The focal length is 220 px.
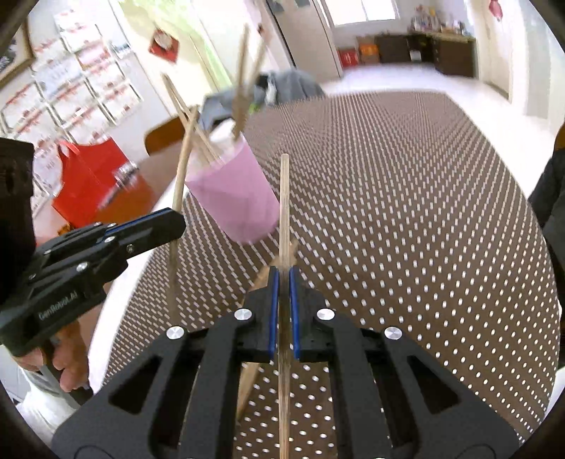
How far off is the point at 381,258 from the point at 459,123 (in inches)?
13.16

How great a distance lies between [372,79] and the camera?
8.292ft

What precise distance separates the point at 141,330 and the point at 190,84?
1975 millimetres

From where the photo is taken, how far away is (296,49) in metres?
2.646

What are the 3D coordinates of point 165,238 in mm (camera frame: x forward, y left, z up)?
(137, 84, -14)

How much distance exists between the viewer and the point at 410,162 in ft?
0.847

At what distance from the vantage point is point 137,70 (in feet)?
3.076

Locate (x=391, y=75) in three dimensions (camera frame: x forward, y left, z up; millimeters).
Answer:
(2485, -1620, 2168)

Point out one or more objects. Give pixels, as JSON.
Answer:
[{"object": "pink cup", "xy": [237, 198]}, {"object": "red bag", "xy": [88, 177]}]

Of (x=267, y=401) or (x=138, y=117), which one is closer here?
(x=267, y=401)

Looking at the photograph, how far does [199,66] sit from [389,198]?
2191 millimetres

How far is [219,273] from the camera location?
24.6 cm

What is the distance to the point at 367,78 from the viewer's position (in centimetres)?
262.0

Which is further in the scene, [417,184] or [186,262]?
[186,262]

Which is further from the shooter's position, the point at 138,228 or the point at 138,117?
the point at 138,117

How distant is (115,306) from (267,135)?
0.458m

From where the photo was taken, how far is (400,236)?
7.78 inches

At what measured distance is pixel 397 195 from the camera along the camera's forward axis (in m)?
0.233
